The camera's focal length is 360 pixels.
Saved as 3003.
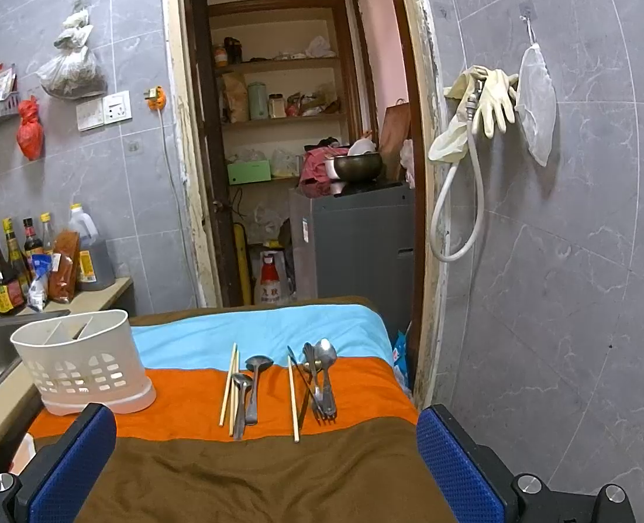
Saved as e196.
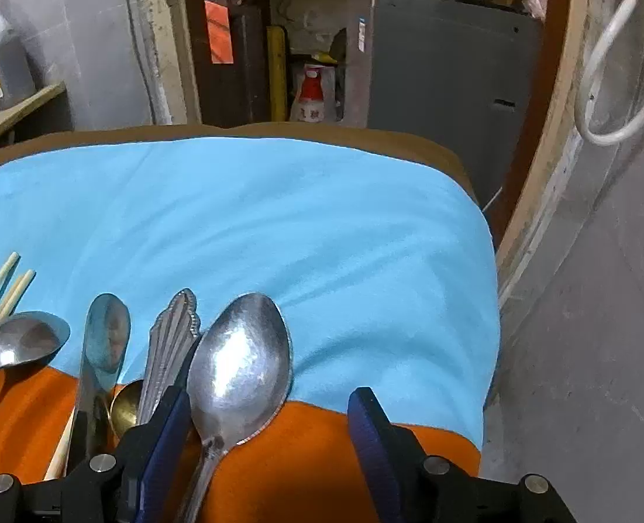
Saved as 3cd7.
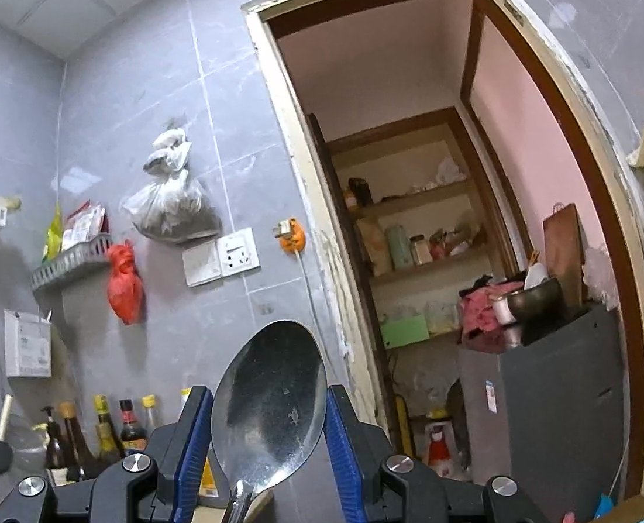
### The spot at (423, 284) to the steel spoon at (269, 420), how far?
About 197.4 cm.

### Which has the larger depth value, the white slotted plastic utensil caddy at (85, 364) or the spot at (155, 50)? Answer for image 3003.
The spot at (155, 50).

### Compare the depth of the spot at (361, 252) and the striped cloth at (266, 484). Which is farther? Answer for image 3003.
The spot at (361, 252).

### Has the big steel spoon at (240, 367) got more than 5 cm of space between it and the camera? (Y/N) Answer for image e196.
Y.

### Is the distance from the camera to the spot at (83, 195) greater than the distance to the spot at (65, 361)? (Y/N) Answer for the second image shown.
Y.

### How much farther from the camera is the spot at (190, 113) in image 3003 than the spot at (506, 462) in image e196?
15.5 cm.

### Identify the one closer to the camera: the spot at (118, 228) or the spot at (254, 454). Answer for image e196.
The spot at (254, 454).

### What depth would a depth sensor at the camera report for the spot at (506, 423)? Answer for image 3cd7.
About 88.8 cm.

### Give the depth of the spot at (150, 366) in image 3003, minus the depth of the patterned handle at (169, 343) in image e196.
38.0 cm.

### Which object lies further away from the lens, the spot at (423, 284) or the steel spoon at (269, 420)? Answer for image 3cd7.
The spot at (423, 284).

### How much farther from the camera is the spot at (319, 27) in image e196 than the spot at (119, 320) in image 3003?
105.7 cm.

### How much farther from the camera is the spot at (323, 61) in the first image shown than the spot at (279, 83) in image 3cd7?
127.0 cm.

